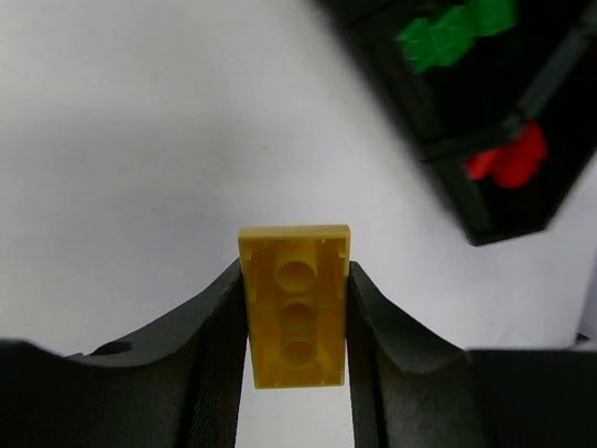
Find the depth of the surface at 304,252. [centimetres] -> 12.5
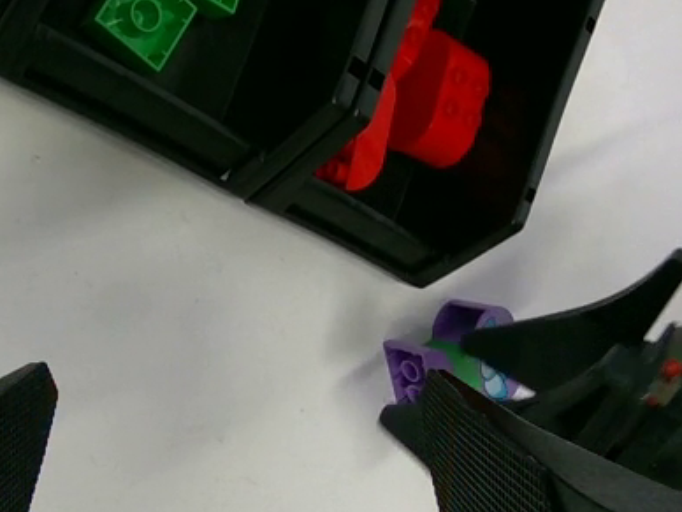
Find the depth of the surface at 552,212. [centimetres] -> 49.0
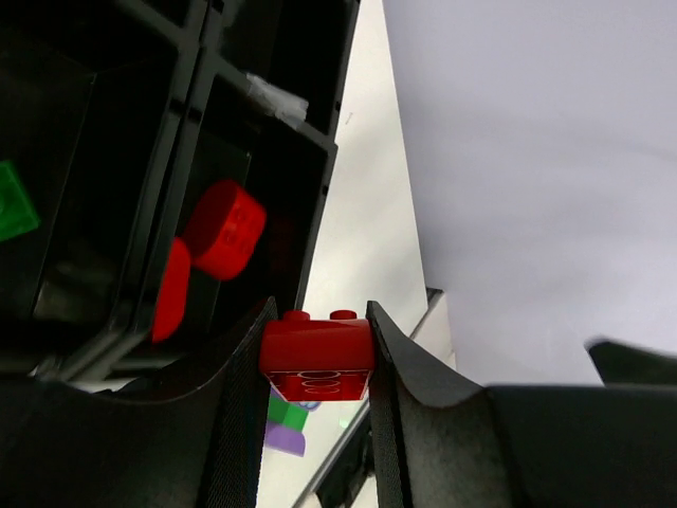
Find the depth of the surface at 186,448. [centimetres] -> 6.1
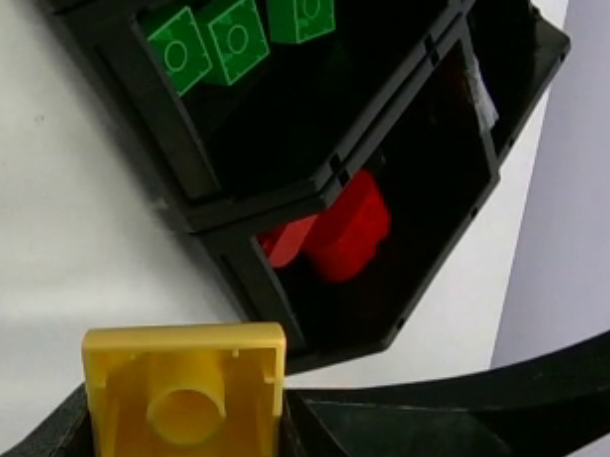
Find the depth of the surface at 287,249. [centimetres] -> 41.8
